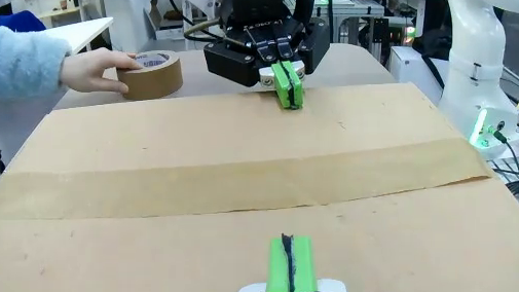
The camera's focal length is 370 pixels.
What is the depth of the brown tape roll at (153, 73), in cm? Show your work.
True span ≈ 10.4 cm
Edges: (119, 79), (181, 71)
Apparent span = √((181 - 119)² + (79 - 71)²) = 63 px
Distance from the camera = focal length × true span / apparent span = 370 × 10.4 / 63 = 61.1 cm
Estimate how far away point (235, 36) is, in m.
0.351
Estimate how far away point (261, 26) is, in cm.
36.2
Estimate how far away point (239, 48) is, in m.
0.343
